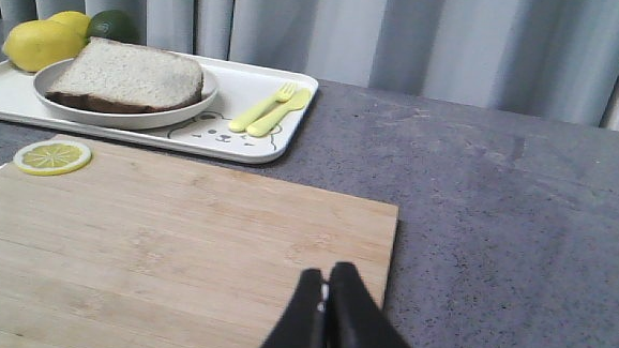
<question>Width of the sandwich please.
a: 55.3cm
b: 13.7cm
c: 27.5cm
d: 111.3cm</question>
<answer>b</answer>
